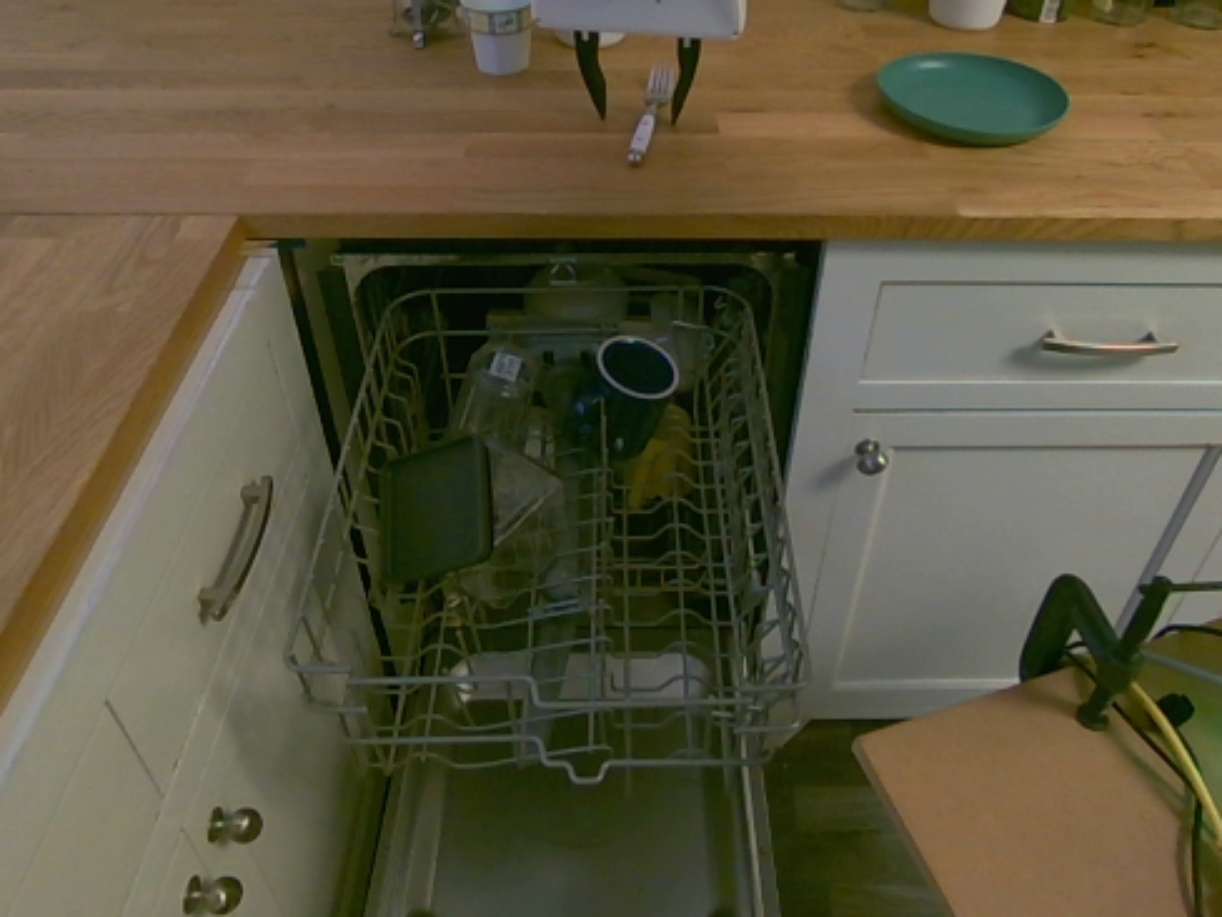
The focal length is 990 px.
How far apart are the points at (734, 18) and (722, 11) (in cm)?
1.3
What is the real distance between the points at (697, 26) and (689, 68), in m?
0.048
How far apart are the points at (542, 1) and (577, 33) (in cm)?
4.6
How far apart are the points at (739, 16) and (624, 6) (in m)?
0.106
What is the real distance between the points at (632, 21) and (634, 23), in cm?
0.3
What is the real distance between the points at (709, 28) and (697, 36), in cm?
1.9
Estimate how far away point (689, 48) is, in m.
0.932
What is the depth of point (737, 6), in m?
0.882
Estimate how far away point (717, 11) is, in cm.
89.3
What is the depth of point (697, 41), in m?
0.925
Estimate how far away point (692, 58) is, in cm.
93.8
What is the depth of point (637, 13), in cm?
91.4
